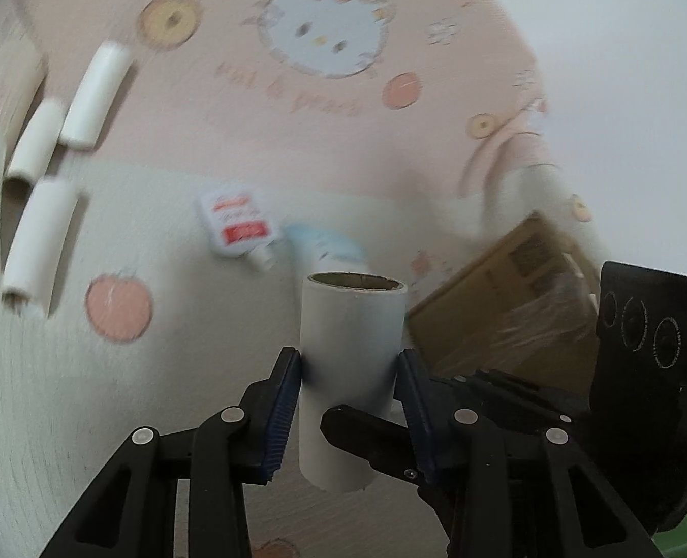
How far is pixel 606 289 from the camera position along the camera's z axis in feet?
0.374

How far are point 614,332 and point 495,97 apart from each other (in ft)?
1.849

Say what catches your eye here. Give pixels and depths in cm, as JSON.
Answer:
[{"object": "upright white cardboard tube", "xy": [353, 335], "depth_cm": 10.8}, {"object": "red label", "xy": [236, 228], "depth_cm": 27.0}, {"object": "brown cardboard box", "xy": [508, 305], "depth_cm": 24.9}]

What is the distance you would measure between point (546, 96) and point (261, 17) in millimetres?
622

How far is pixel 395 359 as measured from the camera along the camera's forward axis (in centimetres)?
11.7

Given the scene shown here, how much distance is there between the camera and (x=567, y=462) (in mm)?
52

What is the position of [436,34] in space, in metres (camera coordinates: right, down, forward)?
(0.136, -0.369, 0.350)

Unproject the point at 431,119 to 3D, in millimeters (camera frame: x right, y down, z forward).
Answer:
(148, -273, 469)

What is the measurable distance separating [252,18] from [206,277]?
0.926 ft

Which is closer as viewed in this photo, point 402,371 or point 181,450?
point 181,450

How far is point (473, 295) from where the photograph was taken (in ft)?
0.917

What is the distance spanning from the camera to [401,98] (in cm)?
42.2

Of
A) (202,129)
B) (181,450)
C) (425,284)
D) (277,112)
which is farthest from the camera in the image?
(425,284)

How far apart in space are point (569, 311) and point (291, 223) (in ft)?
0.922

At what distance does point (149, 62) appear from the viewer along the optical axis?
215mm

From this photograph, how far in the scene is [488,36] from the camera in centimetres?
37.4

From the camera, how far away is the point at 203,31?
225mm

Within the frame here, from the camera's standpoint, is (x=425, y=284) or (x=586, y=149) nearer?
(x=425, y=284)
